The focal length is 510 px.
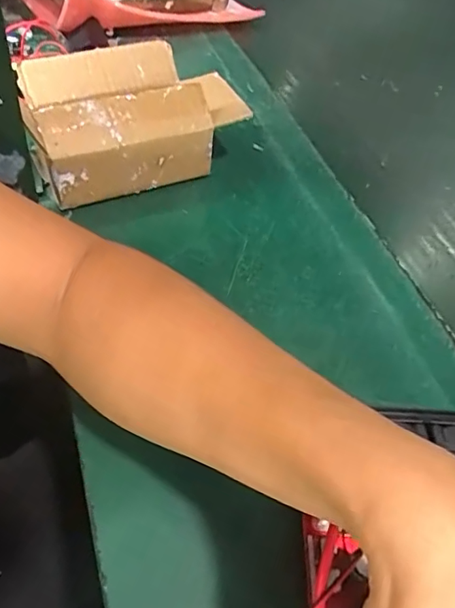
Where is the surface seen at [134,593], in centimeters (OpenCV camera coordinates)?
(-4.9, 15.4, 27.7)

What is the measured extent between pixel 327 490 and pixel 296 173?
38.3cm

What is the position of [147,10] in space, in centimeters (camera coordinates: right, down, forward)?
(-9.7, -35.7, 61.7)

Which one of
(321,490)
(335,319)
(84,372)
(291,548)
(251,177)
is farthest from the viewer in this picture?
(251,177)

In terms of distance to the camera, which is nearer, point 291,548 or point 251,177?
point 291,548

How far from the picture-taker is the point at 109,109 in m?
0.417

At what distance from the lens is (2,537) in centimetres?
43.2

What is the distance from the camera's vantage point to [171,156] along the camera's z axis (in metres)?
0.444

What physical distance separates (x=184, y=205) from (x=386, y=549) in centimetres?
37.0

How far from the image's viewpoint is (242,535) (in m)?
0.302

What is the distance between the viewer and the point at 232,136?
53.6cm

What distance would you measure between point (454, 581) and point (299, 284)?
0.288m

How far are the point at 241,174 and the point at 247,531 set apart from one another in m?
0.333

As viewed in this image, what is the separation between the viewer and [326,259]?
1.432ft

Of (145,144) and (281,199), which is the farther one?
(281,199)

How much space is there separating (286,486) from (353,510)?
0.128ft

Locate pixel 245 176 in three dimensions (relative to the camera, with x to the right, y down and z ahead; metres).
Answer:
(0.018, -0.126, 0.507)

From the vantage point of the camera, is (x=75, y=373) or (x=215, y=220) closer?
(x=75, y=373)

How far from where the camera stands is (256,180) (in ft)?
1.651

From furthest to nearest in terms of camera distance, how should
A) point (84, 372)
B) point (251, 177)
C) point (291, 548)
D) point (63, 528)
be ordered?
point (251, 177) > point (63, 528) > point (291, 548) > point (84, 372)

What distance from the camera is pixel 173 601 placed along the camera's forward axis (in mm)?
277

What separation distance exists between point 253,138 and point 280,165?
0.160ft

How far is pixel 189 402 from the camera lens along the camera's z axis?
226 mm
